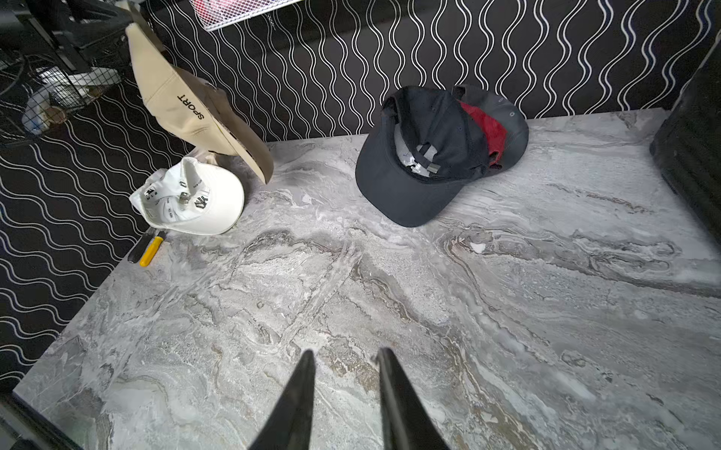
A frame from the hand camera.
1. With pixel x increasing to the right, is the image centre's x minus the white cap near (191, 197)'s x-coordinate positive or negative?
positive
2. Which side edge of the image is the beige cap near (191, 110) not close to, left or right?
right
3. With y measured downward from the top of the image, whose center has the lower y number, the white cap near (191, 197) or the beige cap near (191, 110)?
the beige cap
